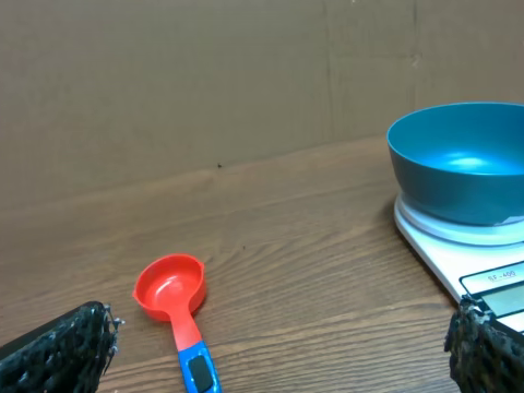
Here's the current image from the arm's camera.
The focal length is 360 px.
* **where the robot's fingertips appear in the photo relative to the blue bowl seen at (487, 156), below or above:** below
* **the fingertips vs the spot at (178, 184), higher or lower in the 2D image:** lower
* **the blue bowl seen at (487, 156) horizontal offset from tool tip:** right: 23 cm
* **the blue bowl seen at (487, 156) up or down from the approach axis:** down
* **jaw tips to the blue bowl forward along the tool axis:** 30 cm
